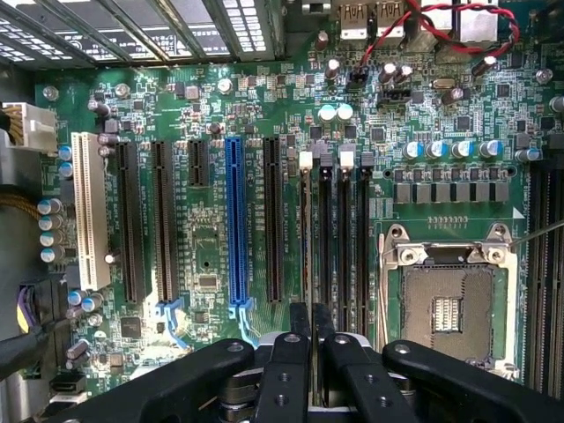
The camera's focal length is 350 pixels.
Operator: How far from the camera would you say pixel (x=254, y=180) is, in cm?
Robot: 19.4 centimetres
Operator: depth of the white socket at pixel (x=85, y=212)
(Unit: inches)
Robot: 7.4 inches
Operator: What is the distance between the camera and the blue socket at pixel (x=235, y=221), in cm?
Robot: 18.9 centimetres
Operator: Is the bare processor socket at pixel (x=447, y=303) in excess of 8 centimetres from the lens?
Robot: yes
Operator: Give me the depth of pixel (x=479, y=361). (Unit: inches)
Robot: 7.7 inches
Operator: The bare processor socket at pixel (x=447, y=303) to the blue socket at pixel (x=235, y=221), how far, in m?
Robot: 0.127 metres
